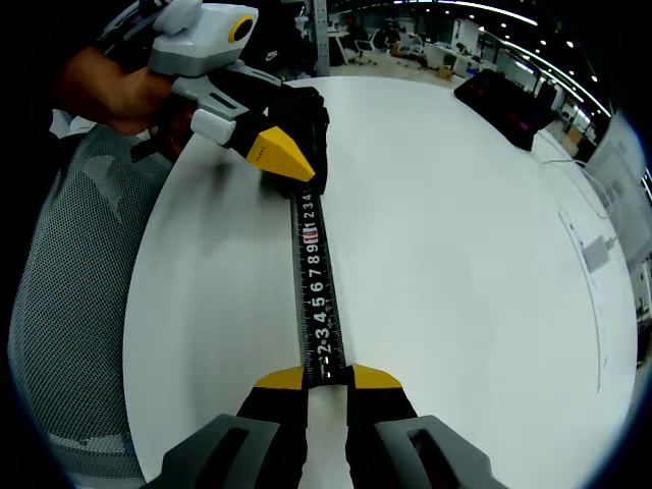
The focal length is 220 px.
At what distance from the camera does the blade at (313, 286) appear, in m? 0.124 metres
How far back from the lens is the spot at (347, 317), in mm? 142 millimetres
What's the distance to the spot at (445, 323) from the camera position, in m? 0.135 metres
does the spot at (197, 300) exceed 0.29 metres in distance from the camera no
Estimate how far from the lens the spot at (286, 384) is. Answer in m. 0.082 metres
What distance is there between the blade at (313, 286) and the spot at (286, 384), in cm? 5.8 centimetres
